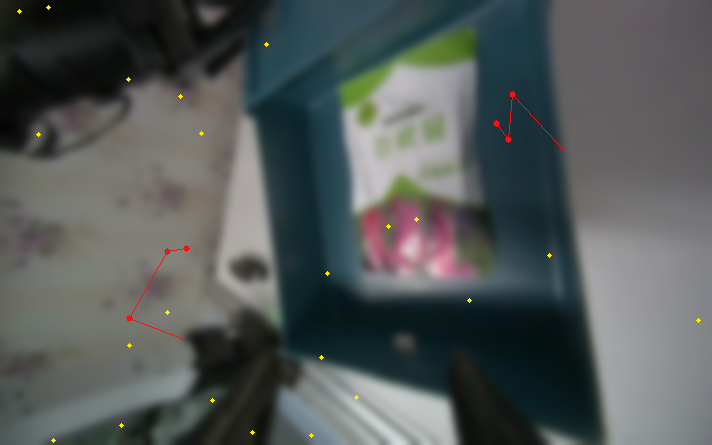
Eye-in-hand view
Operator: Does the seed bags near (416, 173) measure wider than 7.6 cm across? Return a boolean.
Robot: True
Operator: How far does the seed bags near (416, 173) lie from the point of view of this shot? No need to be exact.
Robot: I'd say 18 cm.
